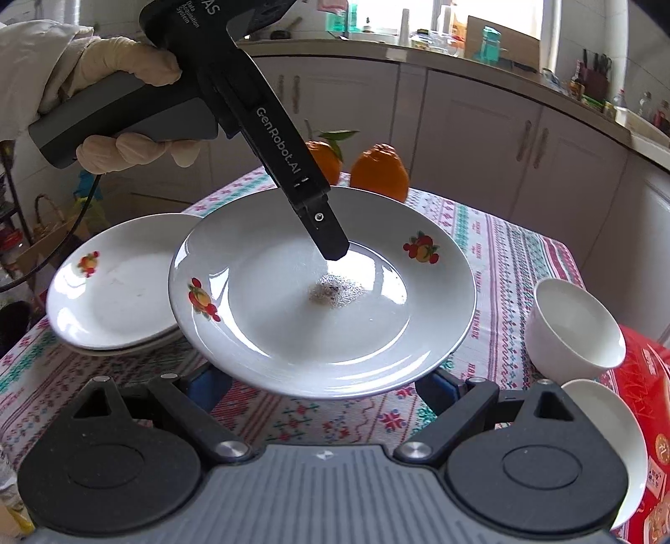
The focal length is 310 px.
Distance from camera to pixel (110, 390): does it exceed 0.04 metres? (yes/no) Yes
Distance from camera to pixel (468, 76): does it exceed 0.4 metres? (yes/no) Yes
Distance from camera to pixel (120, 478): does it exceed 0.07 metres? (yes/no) No
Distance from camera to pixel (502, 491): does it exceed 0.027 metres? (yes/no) Yes
